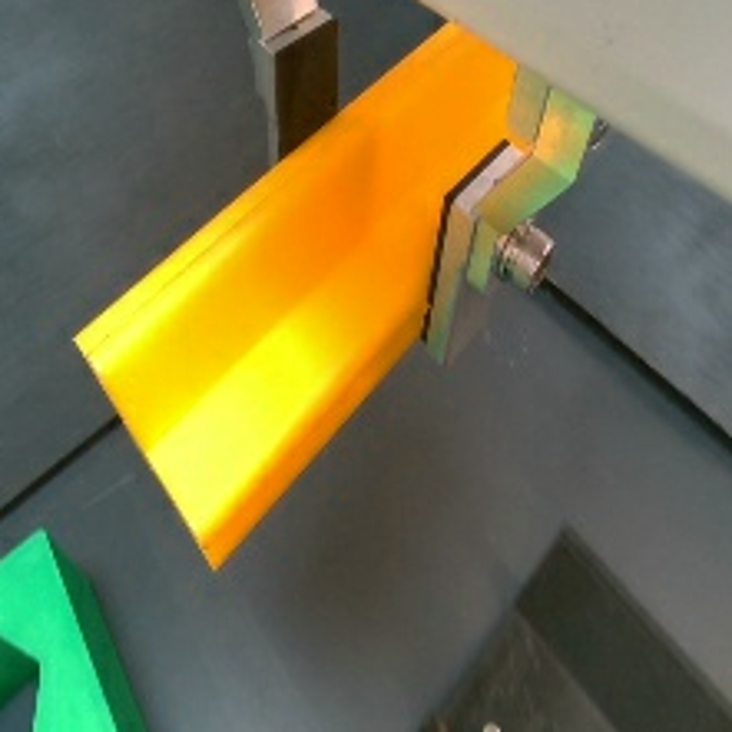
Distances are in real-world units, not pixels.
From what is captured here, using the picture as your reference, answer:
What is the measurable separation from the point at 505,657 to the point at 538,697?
1.8cm

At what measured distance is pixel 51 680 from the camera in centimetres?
19.9

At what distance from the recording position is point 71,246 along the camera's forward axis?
284 millimetres

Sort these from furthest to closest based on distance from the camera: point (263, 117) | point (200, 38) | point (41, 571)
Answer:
point (263, 117)
point (200, 38)
point (41, 571)

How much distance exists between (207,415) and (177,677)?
0.575 feet

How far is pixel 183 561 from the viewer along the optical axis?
10.76 inches

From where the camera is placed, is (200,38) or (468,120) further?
(200,38)

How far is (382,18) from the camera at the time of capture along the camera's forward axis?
37.6 centimetres

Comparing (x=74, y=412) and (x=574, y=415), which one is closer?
(x=74, y=412)

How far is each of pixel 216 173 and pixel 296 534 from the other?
175 mm

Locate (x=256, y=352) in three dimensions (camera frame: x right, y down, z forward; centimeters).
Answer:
(-2.7, -0.2, 12.8)

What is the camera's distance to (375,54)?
37.5 centimetres

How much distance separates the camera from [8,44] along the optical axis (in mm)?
263

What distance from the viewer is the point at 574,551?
0.806 ft

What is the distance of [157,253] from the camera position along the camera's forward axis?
12.12 inches

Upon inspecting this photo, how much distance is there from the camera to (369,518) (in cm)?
28.8

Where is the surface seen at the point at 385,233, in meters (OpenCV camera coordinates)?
(0.006, -0.029, 0.149)

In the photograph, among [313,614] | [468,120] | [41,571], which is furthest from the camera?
[313,614]

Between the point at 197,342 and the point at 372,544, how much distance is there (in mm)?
186

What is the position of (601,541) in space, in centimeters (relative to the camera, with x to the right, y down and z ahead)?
(12.6, 7.1, 28.6)

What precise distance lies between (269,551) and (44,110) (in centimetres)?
22.0

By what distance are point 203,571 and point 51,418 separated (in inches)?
4.36

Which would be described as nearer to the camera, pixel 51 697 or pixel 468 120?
pixel 468 120
